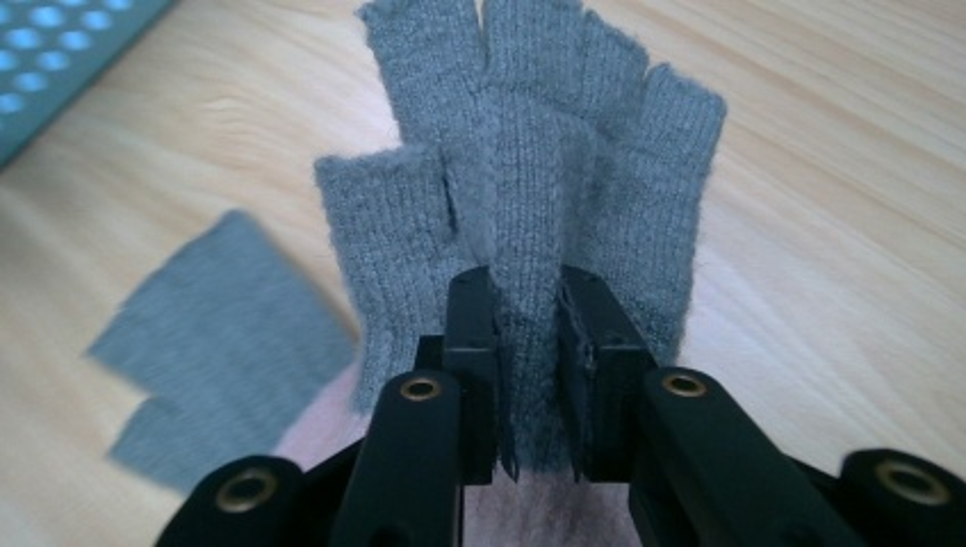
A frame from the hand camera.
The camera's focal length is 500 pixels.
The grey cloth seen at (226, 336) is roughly 113 mm across.
